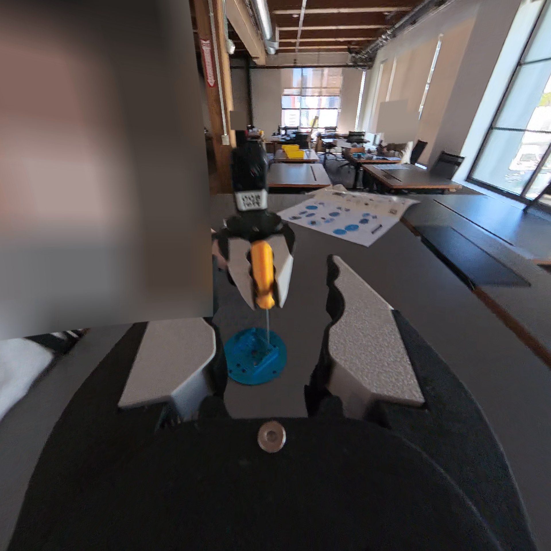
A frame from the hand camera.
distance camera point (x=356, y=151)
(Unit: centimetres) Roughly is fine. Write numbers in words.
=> four hundred thirty-six centimetres
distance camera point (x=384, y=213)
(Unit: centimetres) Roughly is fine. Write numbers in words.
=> sixty-six centimetres
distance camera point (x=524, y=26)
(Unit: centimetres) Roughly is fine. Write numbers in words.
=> three hundred twenty-three centimetres
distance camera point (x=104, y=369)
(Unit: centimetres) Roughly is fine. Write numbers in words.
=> seven centimetres
